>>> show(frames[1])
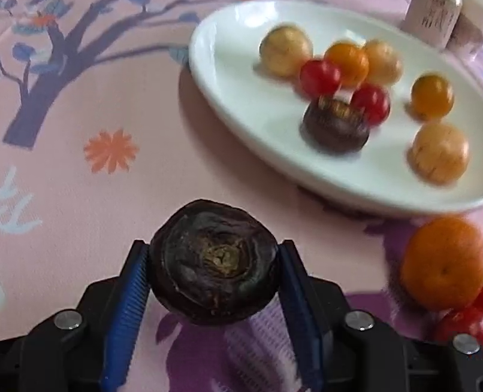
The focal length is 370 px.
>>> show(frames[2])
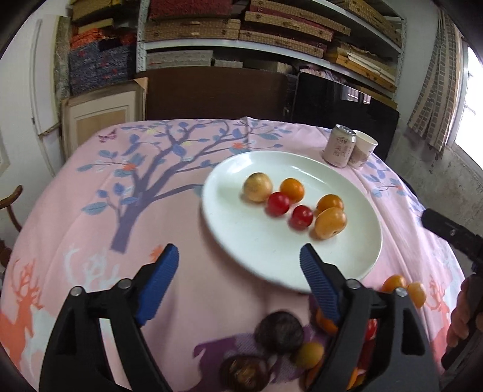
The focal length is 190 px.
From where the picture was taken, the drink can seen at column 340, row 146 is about 0.358 m away.
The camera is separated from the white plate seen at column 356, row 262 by 0.184 m.
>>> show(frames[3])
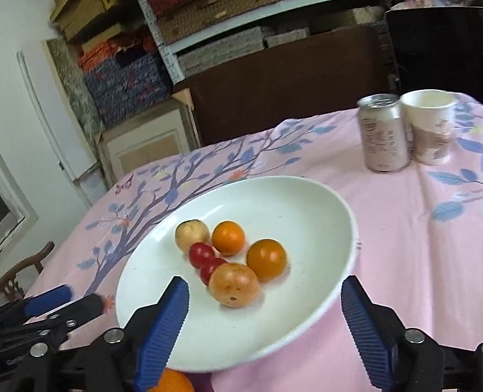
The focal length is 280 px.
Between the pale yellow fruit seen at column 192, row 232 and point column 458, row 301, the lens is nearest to point column 458, row 301.
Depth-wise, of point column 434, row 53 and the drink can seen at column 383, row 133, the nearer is the drink can seen at column 383, row 133.
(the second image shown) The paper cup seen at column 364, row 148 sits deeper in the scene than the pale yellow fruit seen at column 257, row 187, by 0.120 m.
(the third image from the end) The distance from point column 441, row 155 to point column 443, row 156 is 0.002 m.
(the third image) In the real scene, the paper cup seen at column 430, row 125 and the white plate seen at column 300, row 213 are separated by 0.188 m, point to point.
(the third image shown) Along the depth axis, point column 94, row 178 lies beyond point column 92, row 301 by 1.276 m.
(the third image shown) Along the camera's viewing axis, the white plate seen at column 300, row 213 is 0.304 m out.
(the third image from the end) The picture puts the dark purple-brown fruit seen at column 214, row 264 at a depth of 0.109 m.
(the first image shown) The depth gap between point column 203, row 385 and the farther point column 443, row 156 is 0.072 m.
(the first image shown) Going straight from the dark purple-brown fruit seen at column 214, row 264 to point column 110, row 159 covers 0.117 m.
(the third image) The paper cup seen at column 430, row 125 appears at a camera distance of 0.265 m.
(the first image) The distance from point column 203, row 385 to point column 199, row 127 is 0.150 m.
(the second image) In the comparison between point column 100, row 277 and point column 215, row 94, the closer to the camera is point column 100, row 277.
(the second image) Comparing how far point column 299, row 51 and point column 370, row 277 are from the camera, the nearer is point column 370, row 277.
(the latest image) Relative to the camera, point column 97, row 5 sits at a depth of 1.070 m.
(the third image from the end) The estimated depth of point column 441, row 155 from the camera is 0.207 m.
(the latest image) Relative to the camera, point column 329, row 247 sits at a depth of 0.241 m.
